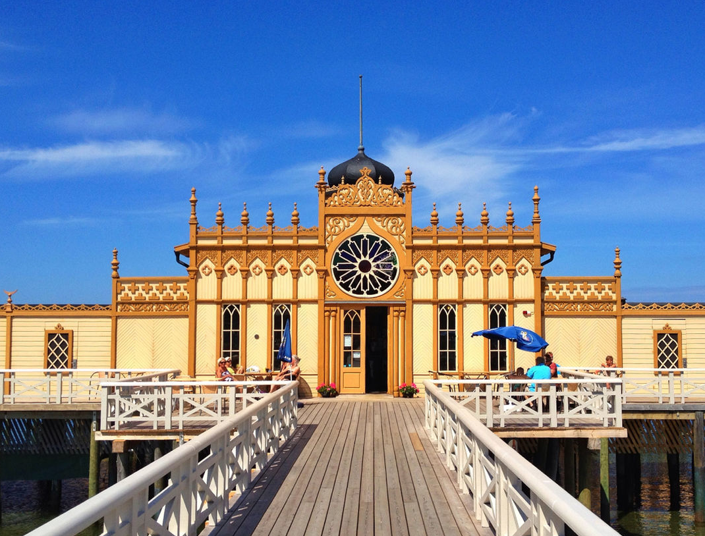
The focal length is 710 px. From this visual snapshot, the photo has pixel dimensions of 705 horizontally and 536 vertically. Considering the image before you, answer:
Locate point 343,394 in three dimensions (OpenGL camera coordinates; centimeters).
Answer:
(-28, -396, -2213)

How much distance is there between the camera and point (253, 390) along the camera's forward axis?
19012 millimetres

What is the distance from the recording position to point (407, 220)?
74.8 ft

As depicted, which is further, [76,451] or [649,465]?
[649,465]

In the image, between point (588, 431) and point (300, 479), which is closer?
point (300, 479)

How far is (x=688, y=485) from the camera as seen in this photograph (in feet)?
74.6

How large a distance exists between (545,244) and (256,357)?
9962mm

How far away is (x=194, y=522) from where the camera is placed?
21.7 ft

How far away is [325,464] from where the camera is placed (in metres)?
10.9

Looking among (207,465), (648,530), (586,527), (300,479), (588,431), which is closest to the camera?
(586,527)

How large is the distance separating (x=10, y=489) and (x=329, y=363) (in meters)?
11.0

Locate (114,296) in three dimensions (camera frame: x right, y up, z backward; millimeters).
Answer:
(-7723, -938, -23258)

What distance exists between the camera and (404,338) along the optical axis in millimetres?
22402

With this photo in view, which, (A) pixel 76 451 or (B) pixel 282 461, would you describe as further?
(A) pixel 76 451

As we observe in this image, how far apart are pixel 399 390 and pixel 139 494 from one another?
662 inches

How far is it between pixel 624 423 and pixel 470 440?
418 inches

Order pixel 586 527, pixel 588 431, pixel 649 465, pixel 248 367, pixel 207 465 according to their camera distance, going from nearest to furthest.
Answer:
pixel 586 527, pixel 207 465, pixel 588 431, pixel 248 367, pixel 649 465

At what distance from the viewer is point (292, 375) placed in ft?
64.9

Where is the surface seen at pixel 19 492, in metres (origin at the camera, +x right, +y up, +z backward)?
(-10.38, -7.00, -22.22)

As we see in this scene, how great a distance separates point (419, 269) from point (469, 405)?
7553 mm

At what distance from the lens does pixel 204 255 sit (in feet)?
75.6

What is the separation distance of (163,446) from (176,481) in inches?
484

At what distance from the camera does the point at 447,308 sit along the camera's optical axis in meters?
22.6
